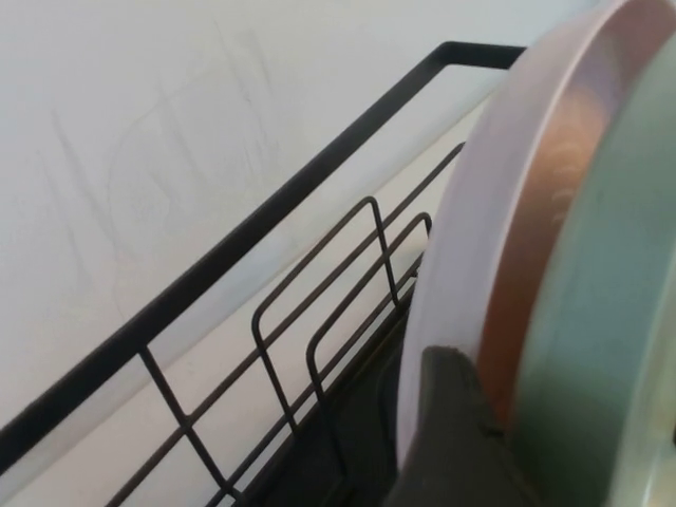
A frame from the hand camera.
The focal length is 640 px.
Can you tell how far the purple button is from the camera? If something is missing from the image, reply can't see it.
can't see it
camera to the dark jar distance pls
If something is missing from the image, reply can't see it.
can't see it
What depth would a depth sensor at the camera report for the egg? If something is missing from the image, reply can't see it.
can't see it
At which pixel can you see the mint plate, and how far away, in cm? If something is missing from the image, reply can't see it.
x=602, y=318, 9.3 centimetres
